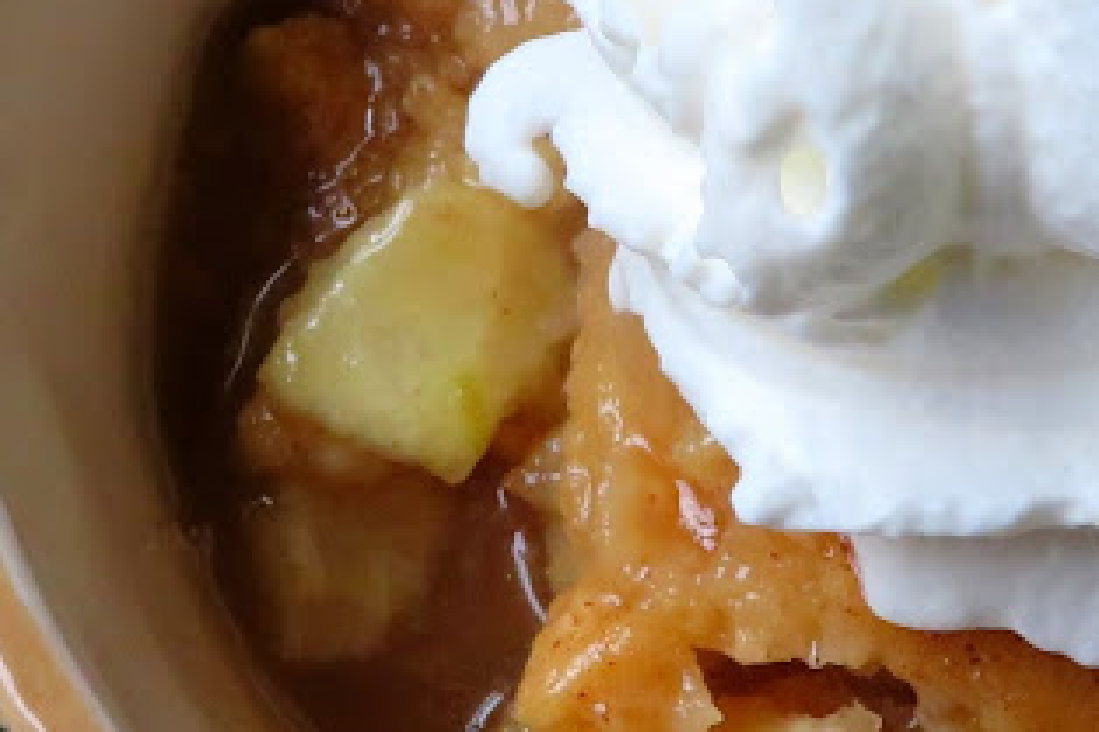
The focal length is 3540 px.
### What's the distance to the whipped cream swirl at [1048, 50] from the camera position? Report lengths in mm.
197 mm.

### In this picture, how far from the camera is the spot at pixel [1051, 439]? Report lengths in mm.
207 mm.

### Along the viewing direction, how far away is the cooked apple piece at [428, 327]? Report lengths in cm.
23.4 cm.

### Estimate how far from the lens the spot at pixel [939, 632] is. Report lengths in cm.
21.7 cm.

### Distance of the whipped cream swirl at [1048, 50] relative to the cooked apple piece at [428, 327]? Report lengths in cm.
5.6 cm.

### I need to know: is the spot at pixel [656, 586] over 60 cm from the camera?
No.

